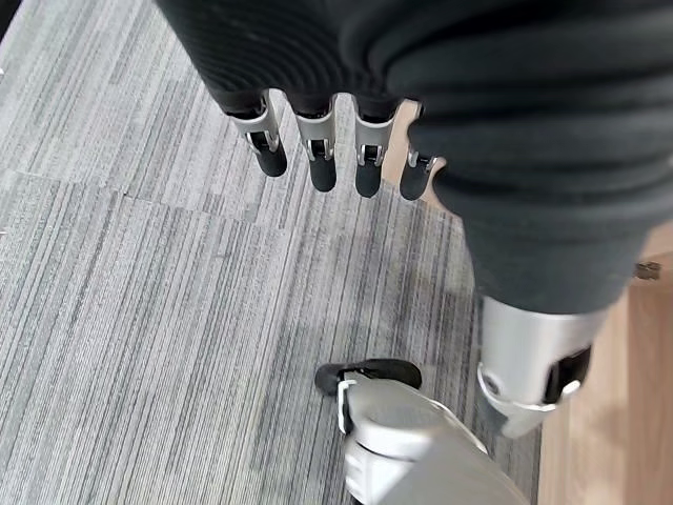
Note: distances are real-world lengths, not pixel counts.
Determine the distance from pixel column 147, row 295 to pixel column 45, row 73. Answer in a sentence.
It comes to 19.0 in.

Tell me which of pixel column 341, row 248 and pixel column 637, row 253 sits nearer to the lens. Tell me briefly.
Looks like pixel column 637, row 253.

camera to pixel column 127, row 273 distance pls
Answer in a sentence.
I'd estimate 22.0 in.

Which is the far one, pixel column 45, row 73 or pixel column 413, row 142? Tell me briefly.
Pixel column 45, row 73, by depth.

